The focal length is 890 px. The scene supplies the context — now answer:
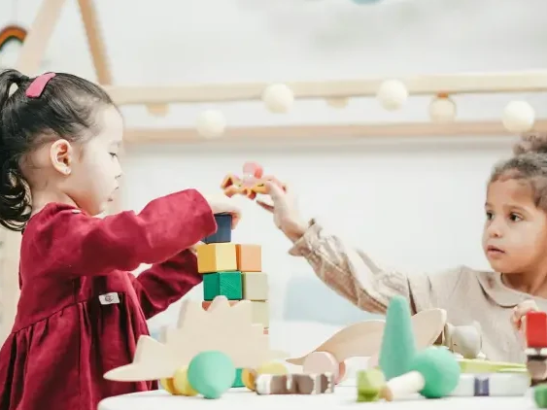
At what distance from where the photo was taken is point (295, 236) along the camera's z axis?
1.39m

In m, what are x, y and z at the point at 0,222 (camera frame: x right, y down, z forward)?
(-0.33, 0.02, 1.08)

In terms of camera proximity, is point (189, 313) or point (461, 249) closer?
point (189, 313)

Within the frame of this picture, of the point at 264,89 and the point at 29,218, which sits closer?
the point at 29,218

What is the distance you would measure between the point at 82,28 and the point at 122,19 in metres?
0.11

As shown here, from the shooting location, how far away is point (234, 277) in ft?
3.08

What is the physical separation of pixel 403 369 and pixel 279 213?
626 millimetres

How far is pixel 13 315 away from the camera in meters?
1.50

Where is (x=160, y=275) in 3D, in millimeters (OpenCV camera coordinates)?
(-139, 87, 1093)

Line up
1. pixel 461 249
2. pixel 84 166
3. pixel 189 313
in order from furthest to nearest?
pixel 461 249 → pixel 84 166 → pixel 189 313

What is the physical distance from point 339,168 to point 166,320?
0.51 m

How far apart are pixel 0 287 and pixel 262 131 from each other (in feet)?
2.40

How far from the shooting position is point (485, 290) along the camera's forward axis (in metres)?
1.42

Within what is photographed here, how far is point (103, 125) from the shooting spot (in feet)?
3.34

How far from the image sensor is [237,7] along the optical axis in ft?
6.72

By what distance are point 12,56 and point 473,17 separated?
1069 millimetres

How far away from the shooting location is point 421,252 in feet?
6.25

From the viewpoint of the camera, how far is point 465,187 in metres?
1.90

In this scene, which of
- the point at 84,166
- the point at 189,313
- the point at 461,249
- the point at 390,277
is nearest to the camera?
the point at 189,313

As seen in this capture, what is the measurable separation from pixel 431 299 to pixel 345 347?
0.55 m

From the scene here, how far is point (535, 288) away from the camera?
144cm

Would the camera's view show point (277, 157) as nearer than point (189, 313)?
No

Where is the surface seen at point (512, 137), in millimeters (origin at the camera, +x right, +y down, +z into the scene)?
(506, -143, 1872)
